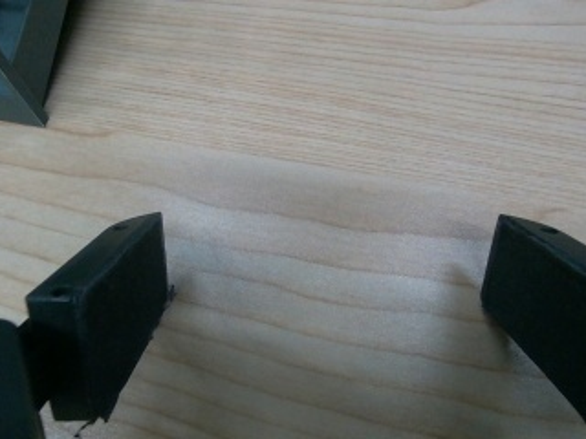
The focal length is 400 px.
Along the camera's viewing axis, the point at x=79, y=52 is 14.1 centimeters out.
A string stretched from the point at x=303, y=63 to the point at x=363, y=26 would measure 3.0 centimeters.
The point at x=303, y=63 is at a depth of 14.0 centimeters.
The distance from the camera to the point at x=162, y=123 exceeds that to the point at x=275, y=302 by 2.6 centimeters.
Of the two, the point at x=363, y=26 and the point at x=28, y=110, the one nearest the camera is the point at x=28, y=110.
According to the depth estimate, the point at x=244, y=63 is 14.0 centimeters from the camera.
